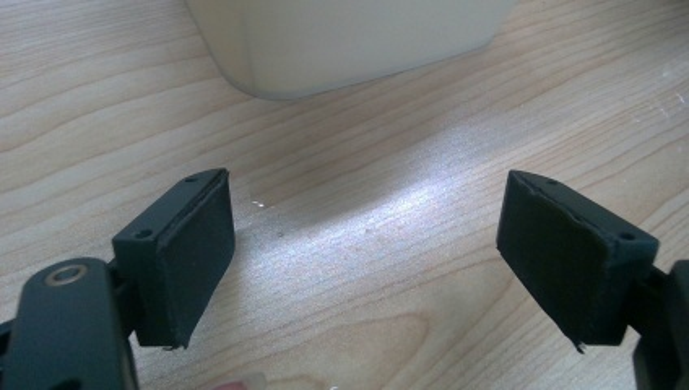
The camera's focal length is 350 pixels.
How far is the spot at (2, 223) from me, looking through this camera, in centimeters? The camera is separated from the spot at (2, 223) by 11.0 centimeters.
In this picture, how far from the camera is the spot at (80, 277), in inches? From the viewpoint of this photo, the spot at (80, 277) is 2.6 inches away.
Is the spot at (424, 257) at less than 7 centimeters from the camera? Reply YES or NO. NO
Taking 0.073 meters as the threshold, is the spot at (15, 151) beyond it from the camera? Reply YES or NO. YES
